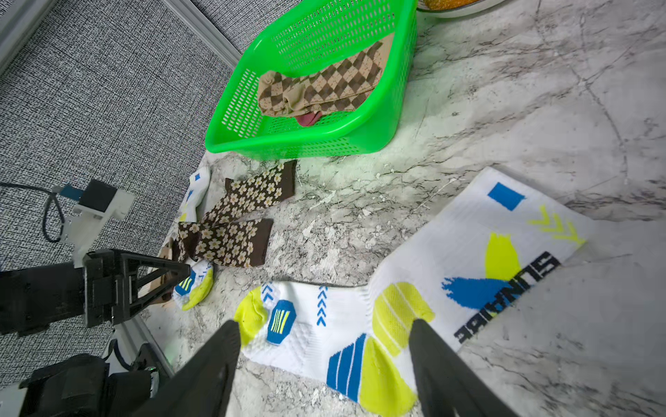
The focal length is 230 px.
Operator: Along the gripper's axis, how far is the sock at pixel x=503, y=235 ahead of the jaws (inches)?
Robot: around 4 inches
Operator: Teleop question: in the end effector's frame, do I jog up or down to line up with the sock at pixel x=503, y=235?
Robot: down
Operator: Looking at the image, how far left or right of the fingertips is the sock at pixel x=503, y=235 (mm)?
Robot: 153 millimetres to the right
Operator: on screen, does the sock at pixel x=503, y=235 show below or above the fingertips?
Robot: above
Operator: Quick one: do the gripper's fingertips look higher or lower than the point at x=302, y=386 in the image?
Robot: higher
